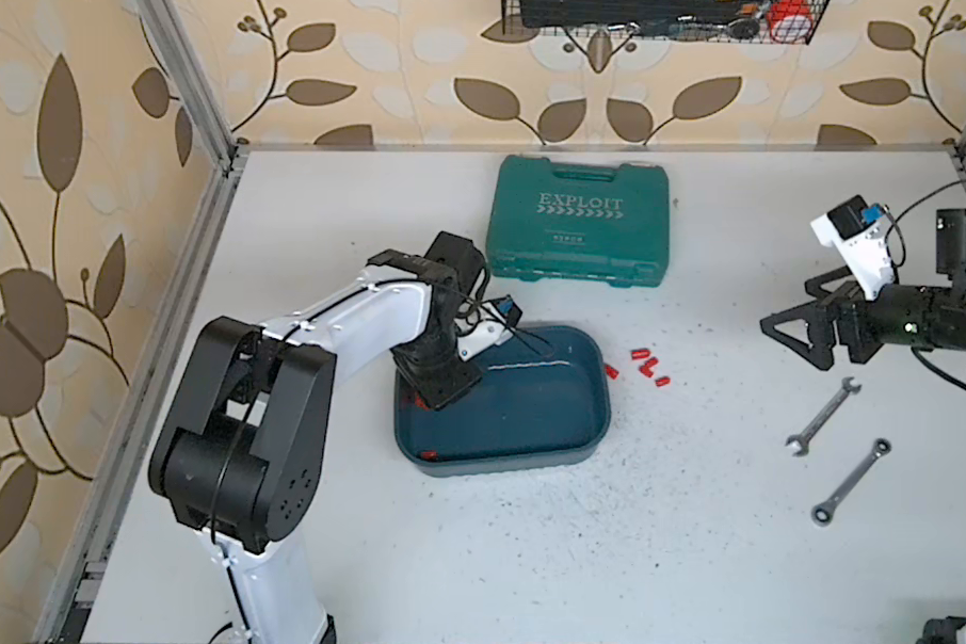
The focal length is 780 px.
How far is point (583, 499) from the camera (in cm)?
88.5
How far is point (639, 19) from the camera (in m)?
0.892
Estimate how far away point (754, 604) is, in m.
0.824
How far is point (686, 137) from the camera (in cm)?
124.9
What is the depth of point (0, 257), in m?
0.786
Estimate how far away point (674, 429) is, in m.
0.937
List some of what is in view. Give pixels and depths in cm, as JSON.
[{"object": "red white tape roll", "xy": [789, 18], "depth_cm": 87.5}, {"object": "green tool case", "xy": [548, 222], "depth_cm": 108.1}]
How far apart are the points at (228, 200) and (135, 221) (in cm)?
18.2
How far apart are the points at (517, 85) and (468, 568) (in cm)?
66.8
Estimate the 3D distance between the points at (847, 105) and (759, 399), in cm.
50.2
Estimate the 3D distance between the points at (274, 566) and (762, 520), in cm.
54.4
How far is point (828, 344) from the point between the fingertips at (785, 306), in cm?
10.5
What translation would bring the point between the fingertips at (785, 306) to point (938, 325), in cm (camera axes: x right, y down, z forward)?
9.4, 0.3, -13.4
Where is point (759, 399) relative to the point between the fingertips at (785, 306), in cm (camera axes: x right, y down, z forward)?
1.2, 12.9, 14.5
